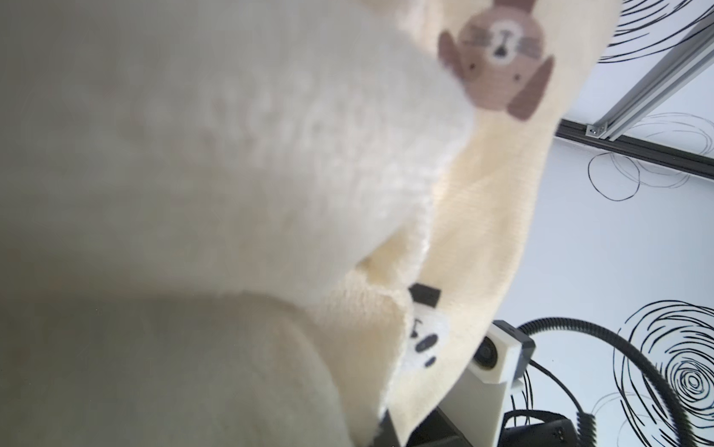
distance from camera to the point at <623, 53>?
52.0cm
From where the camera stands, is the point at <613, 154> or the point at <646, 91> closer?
the point at <646, 91>
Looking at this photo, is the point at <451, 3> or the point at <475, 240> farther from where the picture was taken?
the point at <475, 240>
